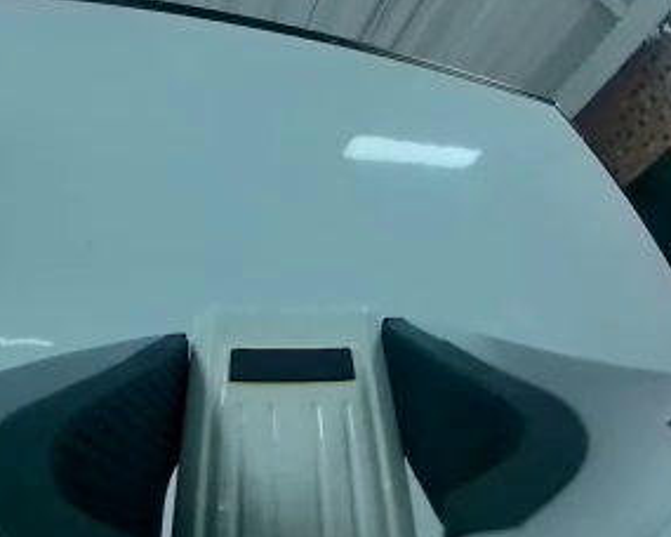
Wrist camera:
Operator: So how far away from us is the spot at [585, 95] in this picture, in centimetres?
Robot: about 212.6 centimetres
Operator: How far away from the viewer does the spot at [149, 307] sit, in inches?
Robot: about 6.3 inches
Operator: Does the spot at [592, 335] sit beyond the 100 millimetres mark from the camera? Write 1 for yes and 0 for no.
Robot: 1
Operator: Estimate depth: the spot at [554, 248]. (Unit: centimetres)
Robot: about 35.6 centimetres
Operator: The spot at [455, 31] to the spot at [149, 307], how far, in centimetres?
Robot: about 226.4 centimetres
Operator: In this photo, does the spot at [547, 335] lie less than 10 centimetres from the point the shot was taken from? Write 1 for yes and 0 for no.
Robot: 0
